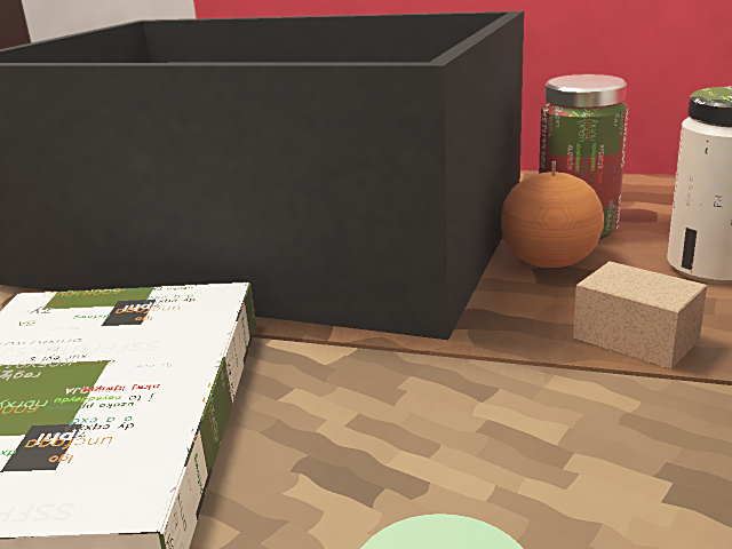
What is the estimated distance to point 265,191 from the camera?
1.592 feet

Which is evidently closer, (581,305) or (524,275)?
(581,305)

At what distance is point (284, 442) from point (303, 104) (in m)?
0.195

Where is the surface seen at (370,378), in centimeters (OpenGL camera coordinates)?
(0.2, -6.1, -45.4)

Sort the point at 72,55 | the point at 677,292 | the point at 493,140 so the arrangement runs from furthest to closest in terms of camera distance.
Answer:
the point at 72,55 → the point at 493,140 → the point at 677,292

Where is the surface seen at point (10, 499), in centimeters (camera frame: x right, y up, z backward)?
(-14.8, -9.4, -32.0)

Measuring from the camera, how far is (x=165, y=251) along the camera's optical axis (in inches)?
21.01

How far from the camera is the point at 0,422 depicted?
1.221ft

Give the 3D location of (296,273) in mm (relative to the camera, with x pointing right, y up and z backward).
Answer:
(-46, 0, -503)

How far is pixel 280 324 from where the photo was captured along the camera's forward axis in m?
0.517

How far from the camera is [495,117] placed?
0.562 metres

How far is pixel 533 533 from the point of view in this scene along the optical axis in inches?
13.06

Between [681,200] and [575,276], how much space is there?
8.8 centimetres

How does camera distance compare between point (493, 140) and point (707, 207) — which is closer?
point (707, 207)

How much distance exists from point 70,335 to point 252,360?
0.109 m

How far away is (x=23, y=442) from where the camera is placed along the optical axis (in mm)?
356

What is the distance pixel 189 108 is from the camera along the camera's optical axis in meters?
0.480

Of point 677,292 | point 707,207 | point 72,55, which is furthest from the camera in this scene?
point 72,55

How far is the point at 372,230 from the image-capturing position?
18.52 inches

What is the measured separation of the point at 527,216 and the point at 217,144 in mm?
220

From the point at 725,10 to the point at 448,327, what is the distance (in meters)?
0.535

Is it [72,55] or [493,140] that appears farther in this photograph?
[72,55]

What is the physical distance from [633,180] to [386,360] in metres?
0.401
